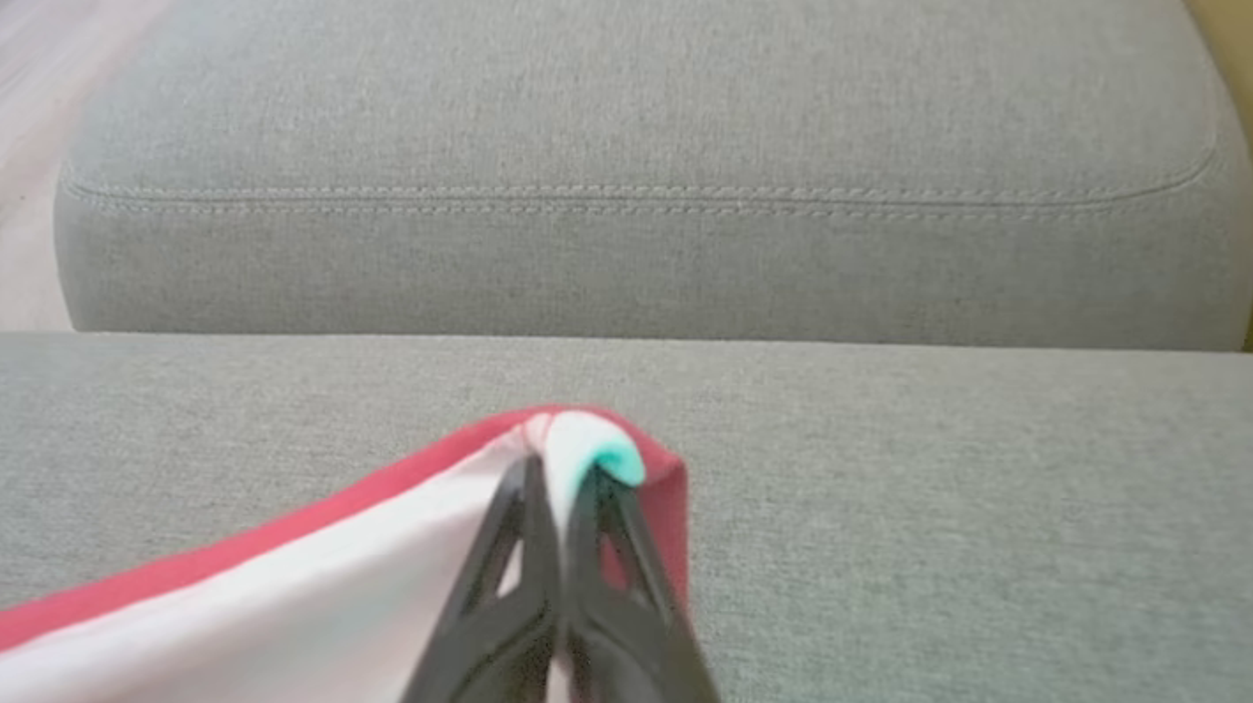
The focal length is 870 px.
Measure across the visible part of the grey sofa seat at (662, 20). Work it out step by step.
Real span: about 49.4 cm
Opposite edges: (170, 12), (1193, 29)
Span in pixels = sqrt((1193 - 170)^2 + (29 - 12)^2) = 1023 px
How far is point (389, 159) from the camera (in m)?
0.372
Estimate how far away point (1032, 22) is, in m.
0.358
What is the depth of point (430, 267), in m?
0.373
